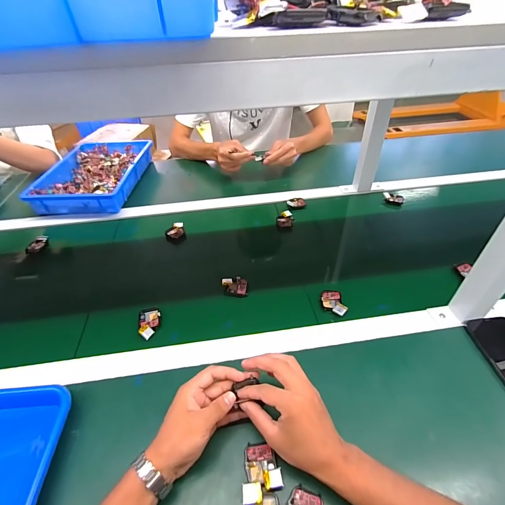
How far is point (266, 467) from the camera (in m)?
0.368
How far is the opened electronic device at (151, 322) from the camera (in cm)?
53.6
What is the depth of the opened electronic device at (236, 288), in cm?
59.4
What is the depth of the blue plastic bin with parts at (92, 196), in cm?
91.0
